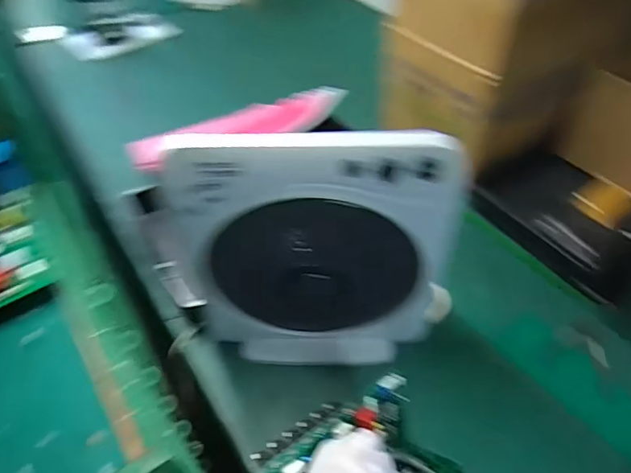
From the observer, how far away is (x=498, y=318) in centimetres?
88.2

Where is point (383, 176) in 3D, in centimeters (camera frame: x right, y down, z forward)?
(8.0, -7.1, 55.3)

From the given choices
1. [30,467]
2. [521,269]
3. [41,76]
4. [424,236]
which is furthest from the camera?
[41,76]

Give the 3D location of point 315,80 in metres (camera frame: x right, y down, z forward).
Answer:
(0.002, -0.438, 1.323)

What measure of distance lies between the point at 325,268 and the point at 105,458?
0.335 m

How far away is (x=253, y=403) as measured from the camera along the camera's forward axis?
2.517 ft

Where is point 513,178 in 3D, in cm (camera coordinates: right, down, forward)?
(44.6, -13.1, 105.1)

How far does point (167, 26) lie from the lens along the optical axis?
167.9 cm

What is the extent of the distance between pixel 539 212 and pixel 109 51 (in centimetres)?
140.0

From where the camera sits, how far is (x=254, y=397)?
2.523 feet

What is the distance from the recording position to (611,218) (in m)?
0.952

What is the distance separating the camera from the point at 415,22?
1123 millimetres

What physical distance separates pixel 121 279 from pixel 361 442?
0.720 meters

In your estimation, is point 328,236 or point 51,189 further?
point 51,189

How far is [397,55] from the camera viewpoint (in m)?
1.026

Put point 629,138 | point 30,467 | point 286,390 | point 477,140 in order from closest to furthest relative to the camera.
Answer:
point 30,467, point 286,390, point 477,140, point 629,138

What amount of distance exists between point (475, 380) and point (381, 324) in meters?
0.223

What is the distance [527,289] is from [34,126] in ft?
4.644

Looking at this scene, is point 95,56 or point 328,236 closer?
point 328,236

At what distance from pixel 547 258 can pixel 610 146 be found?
2.265ft

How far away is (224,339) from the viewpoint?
0.822m

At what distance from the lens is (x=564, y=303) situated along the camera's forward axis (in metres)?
0.852

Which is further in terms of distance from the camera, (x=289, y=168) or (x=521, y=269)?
(x=521, y=269)
